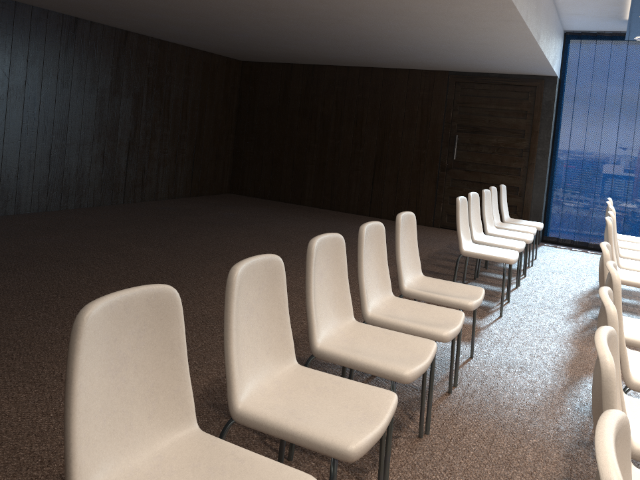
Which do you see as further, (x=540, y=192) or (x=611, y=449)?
(x=540, y=192)

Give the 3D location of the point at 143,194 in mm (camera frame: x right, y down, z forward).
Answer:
(-2653, -689, 8818)

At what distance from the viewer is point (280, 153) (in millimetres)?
10247

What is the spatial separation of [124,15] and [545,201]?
21.1 ft

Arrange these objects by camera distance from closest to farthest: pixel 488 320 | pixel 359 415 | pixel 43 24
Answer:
pixel 359 415 < pixel 488 320 < pixel 43 24

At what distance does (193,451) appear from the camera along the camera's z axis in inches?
67.2

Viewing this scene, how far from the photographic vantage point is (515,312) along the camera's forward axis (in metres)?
5.02

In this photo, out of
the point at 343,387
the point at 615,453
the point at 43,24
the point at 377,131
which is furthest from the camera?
the point at 377,131

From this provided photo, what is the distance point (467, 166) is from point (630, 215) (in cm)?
233

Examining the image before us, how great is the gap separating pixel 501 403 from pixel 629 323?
33.8 inches

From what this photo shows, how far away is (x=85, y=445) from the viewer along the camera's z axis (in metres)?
1.48

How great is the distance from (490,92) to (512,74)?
41 centimetres

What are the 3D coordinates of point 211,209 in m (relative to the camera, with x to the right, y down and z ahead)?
(-1.63, -0.47, 8.82)

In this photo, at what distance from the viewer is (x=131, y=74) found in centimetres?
807

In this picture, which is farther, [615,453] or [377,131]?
[377,131]

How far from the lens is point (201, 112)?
961cm

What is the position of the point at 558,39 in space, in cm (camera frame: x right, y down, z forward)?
(325, -270, 757)

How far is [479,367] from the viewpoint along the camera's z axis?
3.77 metres

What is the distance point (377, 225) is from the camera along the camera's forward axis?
3.23 metres

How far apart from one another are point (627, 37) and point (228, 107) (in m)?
6.43

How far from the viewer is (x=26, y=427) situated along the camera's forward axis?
8.62ft

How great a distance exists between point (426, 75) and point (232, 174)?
159 inches

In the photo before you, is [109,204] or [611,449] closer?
[611,449]
